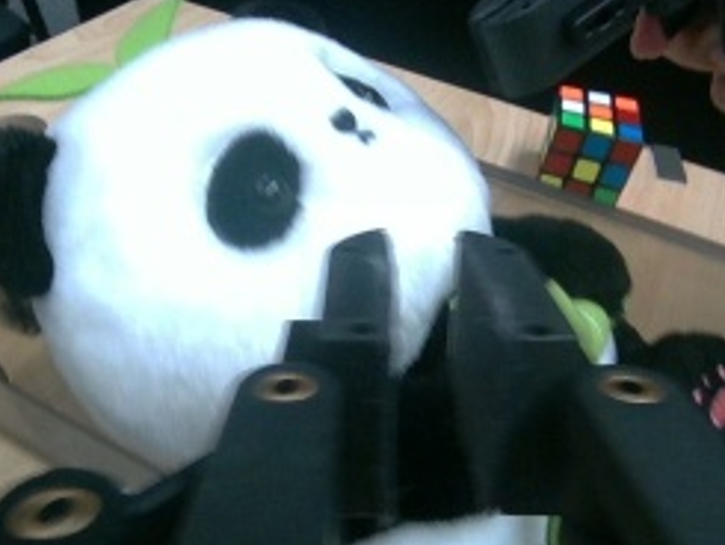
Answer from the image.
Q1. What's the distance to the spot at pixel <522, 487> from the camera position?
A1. 0.081 meters.

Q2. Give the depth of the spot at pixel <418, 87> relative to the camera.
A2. 0.534 meters.

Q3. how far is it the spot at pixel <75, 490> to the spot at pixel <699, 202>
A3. 0.475 meters.

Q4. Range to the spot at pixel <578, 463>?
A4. 0.071 meters.

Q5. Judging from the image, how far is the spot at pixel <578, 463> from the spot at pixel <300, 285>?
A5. 0.072 meters.

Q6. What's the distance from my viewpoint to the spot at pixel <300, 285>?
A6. 0.130 meters.

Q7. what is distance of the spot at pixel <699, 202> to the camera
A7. 0.449 meters.

